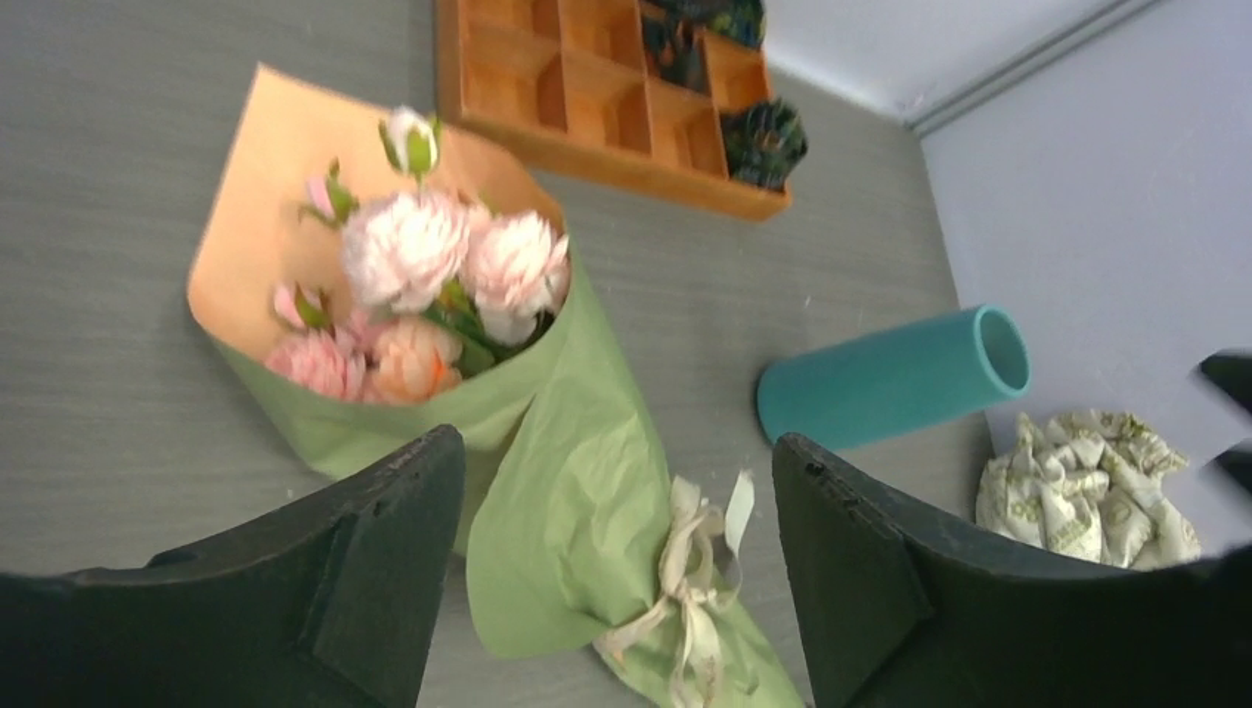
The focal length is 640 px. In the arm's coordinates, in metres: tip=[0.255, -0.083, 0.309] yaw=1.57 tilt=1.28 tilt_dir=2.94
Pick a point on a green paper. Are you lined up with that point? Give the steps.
Green paper: pixel (563, 530)
Going straight down, the gripper lands at: (343, 529)
Offset right in the picture ≈ 0.113 m
Offset up in the picture ≈ 0.001 m
Picture right, in the arm's axes = (cos(yaw), sin(yaw)) = (cos(1.57), sin(1.57)) = (0.001, 1.000)
Picture up, in the arm's axes = (-sin(yaw), cos(yaw)) = (-1.000, 0.001)
Move = offset right × picture right + offset up × picture up = 0.113 × (0.001, 1.000) + 0.001 × (-1.000, 0.001) = (-0.001, 0.113) m
New position = tip + move = (0.255, -0.083) + (-0.001, 0.113) = (0.254, 0.030) m
Distance to move = √((-0.001)² + 0.113²) = 0.113 m
Lined up (within 0.02 m)? 0.113 ≥ 0.02, so no
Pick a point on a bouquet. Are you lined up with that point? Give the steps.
Bouquet: pixel (397, 313)
Going straight down, the gripper lands at: (343, 529)
Offset right in the picture ≈ -0.009 m (measured in the arm's xy plane; from this camera angle, the point appears right of the landing spot)
Offset up in the picture ≈ 0.101 m
Picture right, in the arm's axes = (cos(yaw), sin(yaw)) = (cos(1.57), sin(1.57)) = (0.001, 1.000)
Picture up, in the arm's axes = (-sin(yaw), cos(yaw)) = (-1.000, 0.001)
Move = offset right × picture right + offset up × picture up = -0.009 × (0.001, 1.000) + 0.101 × (-1.000, 0.001) = (-0.101, -0.009) m
New position = tip + move = (0.255, -0.083) + (-0.101, -0.009) = (0.154, -0.092) m
Distance to move = √((-0.101)² + (-0.009)²) = 0.101 m
Lined up (within 0.02 m)? 0.101 ≥ 0.02, so no
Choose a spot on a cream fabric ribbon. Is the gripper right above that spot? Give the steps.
Cream fabric ribbon: pixel (697, 519)
Going straight down, the gripper lands at: (343, 529)
Offset right in the picture ≈ 0.220 m
Offset up in the picture ≈ 0.013 m
Picture right, in the arm's axes = (cos(yaw), sin(yaw)) = (cos(1.57), sin(1.57)) = (0.001, 1.000)
Picture up, in the arm's axes = (-sin(yaw), cos(yaw)) = (-1.000, 0.001)
Move = offset right × picture right + offset up × picture up = 0.220 × (0.001, 1.000) + 0.013 × (-1.000, 0.001) = (-0.013, 0.220) m
New position = tip + move = (0.255, -0.083) + (-0.013, 0.220) = (0.242, 0.137) m
Distance to move = √((-0.013)² + 0.220²) = 0.220 m
Lined up (within 0.02 m)? 0.220 ≥ 0.02, so no
